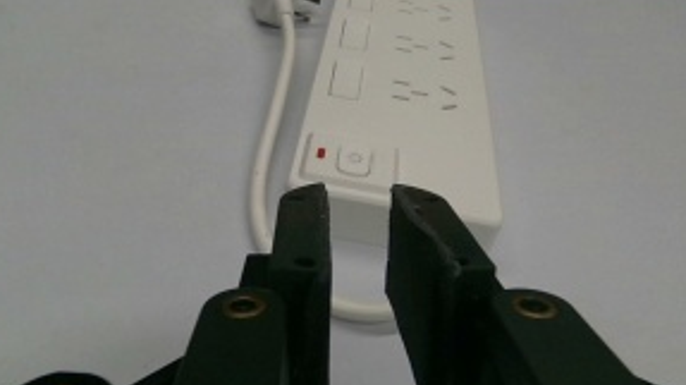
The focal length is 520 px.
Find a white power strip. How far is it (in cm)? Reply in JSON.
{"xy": [397, 123], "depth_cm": 23.3}
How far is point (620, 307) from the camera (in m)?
0.208
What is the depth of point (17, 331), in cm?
17.3
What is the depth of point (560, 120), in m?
0.291
